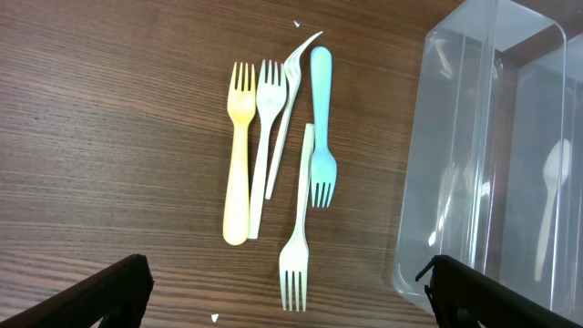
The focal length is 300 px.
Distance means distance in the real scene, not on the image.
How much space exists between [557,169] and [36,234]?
0.546 m

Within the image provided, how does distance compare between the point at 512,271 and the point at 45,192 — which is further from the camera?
the point at 512,271

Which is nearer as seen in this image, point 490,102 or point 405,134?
point 405,134

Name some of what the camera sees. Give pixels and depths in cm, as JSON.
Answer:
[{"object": "container", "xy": [474, 156], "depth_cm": 22.4}]

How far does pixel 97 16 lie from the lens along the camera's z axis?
0.819 ft

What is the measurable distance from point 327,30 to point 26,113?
10.78 inches

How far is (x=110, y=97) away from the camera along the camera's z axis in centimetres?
24.4

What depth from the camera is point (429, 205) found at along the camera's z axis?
293mm

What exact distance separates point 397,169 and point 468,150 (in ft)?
0.271

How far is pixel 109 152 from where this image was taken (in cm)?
23.9

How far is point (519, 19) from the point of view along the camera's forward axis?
11.72 inches

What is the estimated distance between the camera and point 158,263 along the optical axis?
0.239 m

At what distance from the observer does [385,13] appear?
0.327 meters

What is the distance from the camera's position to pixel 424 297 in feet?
0.954

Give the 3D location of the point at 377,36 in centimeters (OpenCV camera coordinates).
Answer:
(9.3, -13.9, 32.1)

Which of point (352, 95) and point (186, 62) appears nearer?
point (186, 62)

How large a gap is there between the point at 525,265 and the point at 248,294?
0.314 m

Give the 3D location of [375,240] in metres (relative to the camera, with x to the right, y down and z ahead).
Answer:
(0.083, 0.075, 0.291)
